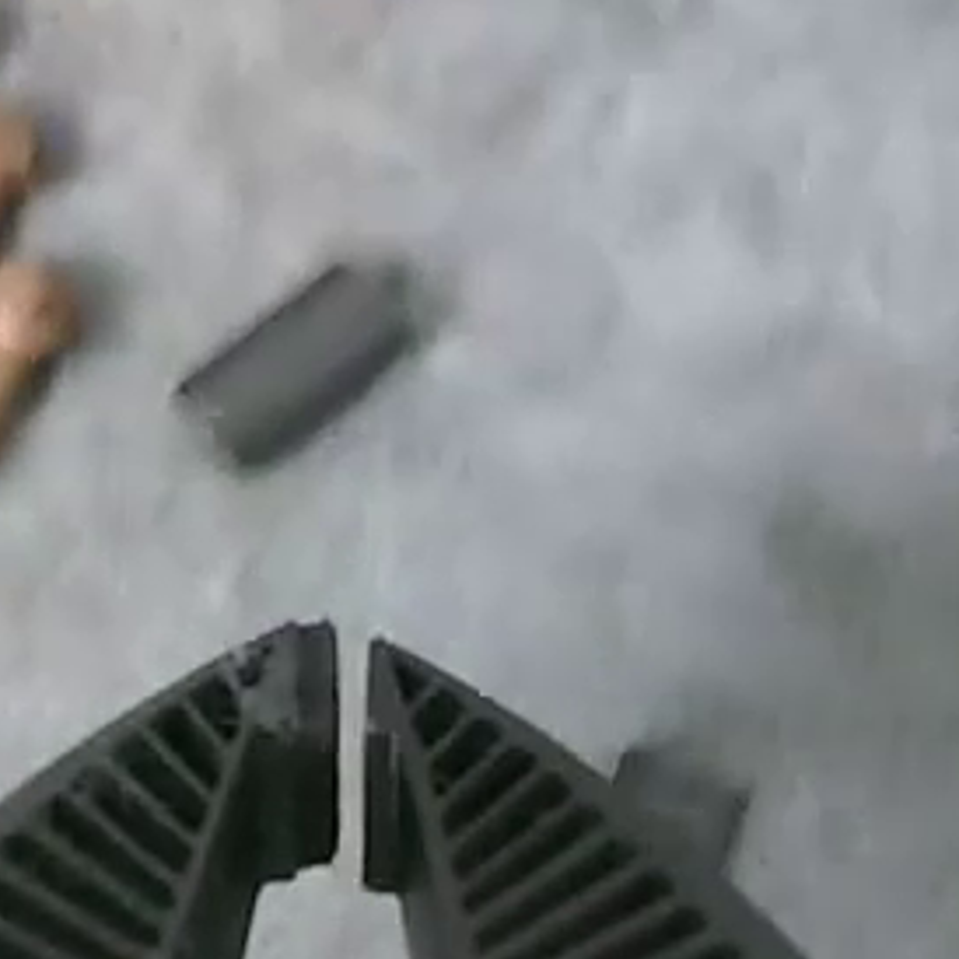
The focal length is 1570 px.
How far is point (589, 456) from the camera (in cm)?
23.5
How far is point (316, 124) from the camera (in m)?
0.256
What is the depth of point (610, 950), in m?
0.095
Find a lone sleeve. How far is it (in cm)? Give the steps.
Pixel: (292, 351)
Endpoints: (273, 311), (348, 403)
Span in the image = √((348 - 273)² + (403 - 311)²) = 119 px
Real span ≈ 1.7 cm
Distance from the camera = focal length · real span / span in the image = 1570 · 1.7 / 119 = 22.4 cm
